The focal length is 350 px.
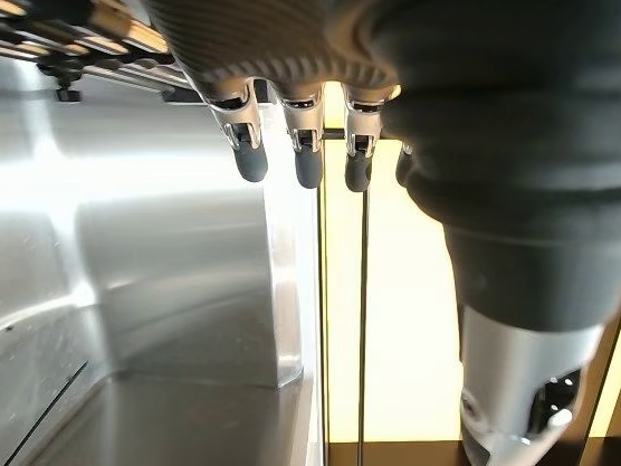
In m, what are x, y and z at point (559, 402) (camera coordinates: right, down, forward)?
(0.047, 0.032, 0.062)

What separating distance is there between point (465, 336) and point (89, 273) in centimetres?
38.8

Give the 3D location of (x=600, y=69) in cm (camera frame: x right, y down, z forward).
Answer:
(3.6, -2.0, 4.3)

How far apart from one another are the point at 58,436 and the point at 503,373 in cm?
38.6

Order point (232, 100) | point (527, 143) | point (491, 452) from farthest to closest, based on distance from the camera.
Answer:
point (232, 100) > point (491, 452) > point (527, 143)

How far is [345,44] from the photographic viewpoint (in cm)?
6.2

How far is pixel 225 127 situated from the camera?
0.14 meters

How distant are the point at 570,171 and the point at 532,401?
44 millimetres

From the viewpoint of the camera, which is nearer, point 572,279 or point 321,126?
point 572,279

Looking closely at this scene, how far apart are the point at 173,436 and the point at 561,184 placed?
0.36 m

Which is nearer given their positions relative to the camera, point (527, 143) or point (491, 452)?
point (527, 143)

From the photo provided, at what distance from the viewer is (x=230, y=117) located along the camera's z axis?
0.13 m

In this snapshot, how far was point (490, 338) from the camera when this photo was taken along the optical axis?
0.207ft

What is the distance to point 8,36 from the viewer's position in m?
0.10

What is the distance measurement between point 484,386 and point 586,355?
19 millimetres

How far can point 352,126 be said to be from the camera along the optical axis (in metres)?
0.15

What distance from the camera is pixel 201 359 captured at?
0.38m

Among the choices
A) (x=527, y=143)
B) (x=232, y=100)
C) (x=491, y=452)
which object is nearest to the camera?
(x=527, y=143)

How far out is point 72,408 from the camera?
0.34 metres

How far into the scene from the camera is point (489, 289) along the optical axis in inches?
2.33

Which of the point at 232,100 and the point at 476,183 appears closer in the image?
the point at 476,183

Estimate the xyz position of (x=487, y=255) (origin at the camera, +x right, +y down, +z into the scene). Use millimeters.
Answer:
(29, 4, 56)
